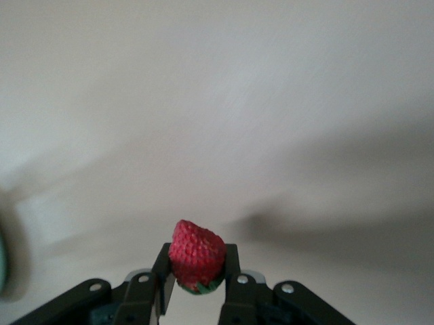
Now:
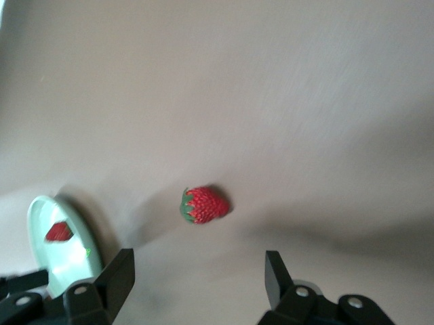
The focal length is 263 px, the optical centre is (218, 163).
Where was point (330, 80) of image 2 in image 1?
[229, 142]
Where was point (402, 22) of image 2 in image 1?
[281, 115]
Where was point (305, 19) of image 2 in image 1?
[217, 88]
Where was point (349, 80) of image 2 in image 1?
[242, 146]
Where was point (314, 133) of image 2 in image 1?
[213, 180]
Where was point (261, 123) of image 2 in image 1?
[174, 162]
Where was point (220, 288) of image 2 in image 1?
hidden
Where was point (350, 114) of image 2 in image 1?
[240, 172]
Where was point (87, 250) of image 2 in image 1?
out of view
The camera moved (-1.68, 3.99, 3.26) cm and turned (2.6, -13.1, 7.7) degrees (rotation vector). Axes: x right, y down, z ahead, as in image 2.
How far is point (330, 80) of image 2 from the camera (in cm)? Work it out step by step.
Same point in image 1: (229, 142)
Lens distortion: small
Without the rotation = (229, 142) rotated by (-2.6, 13.1, -7.7) degrees = (288, 148)
Shift in y = 148 - 80 = 68 px
Pixels from centre = 148 - 163 = -15 px
Depth = (focal length · move down - pixels from centre · move ahead) / shift = (263 · 3.99 - (-15) · 3.26) / 68 = (1049.37 - (-48.9)) / 68 = 1098.27 / 68 = 16.2 cm
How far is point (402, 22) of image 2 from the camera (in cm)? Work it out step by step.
Same point in image 1: (281, 115)
Lens distortion: small
Without the rotation = (281, 115) rotated by (-2.6, 13.1, -7.7) degrees = (341, 111)
Shift in y = 111 - 22 = 89 px
Pixels from centre = 111 - 163 = -52 px
Depth = (focal length · move down - pixels from centre · move ahead) / shift = (263 · 3.99 - (-52) · 3.26) / 89 = (1049.37 - (-169.52)) / 89 = 1218.89 / 89 = 13.7 cm
